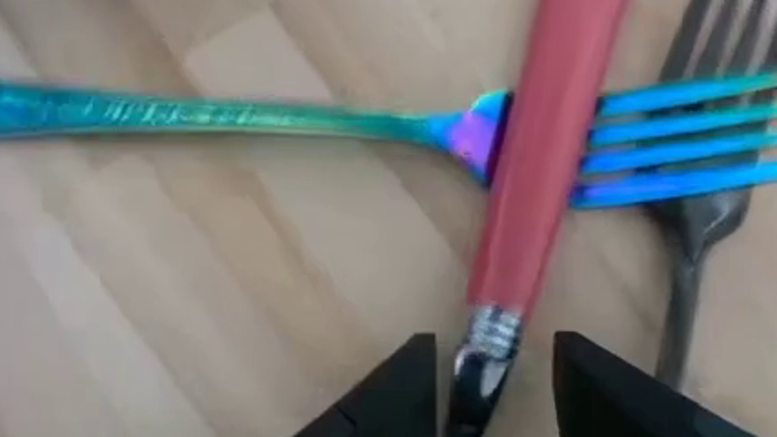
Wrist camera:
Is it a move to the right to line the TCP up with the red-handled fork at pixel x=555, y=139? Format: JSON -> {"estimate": true}
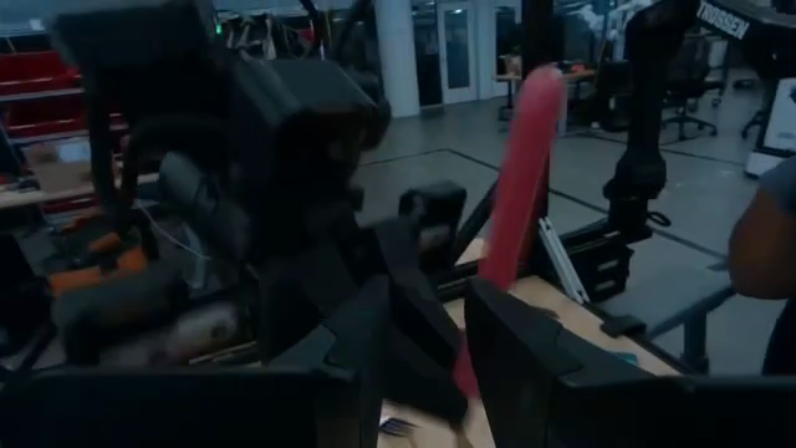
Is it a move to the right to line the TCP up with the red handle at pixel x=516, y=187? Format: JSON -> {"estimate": true}
